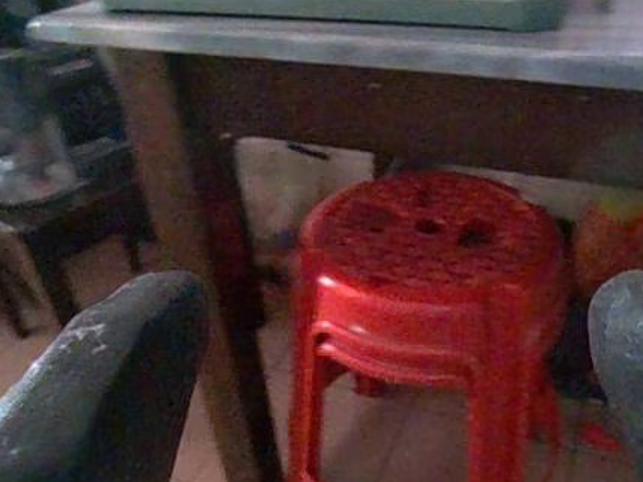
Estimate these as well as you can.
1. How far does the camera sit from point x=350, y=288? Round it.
60 centimeters.
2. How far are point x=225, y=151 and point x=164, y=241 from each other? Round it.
12 centimeters.
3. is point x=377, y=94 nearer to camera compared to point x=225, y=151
Yes.
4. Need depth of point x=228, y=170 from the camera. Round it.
62 centimeters.
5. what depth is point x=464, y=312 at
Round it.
57 centimeters.
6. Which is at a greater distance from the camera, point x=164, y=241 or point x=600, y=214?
Point x=600, y=214.
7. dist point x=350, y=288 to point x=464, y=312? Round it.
11 centimeters.
